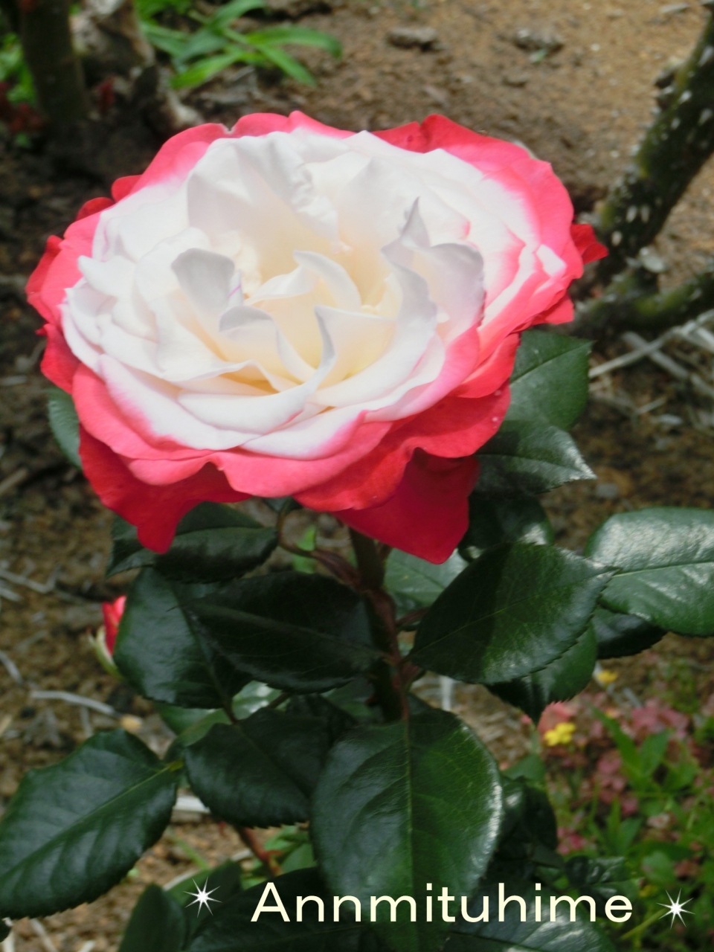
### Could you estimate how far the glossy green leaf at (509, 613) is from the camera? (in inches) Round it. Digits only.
12

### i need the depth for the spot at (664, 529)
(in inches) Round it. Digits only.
14

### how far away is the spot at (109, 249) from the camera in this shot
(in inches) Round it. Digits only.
11

